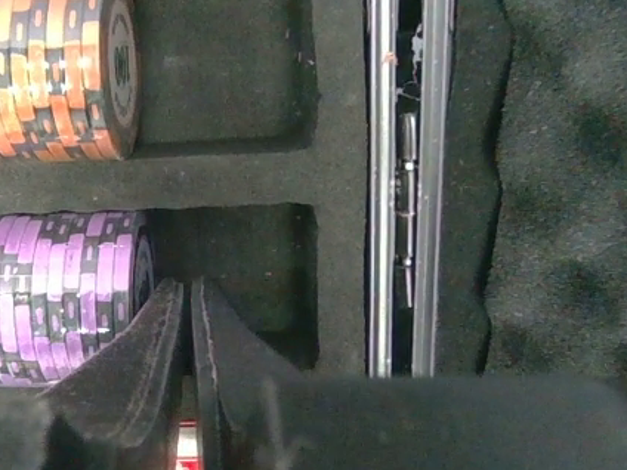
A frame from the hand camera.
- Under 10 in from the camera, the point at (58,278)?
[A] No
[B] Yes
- [B]
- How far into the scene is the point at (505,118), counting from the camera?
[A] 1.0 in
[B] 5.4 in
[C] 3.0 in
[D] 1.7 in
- [B]
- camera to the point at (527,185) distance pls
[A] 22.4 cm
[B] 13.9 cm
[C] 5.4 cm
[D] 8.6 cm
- [B]
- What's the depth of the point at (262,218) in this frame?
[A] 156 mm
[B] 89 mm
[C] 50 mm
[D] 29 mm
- [A]
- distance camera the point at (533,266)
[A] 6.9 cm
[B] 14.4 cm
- [B]
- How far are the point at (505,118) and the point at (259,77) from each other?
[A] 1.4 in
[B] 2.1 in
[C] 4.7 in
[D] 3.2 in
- [B]
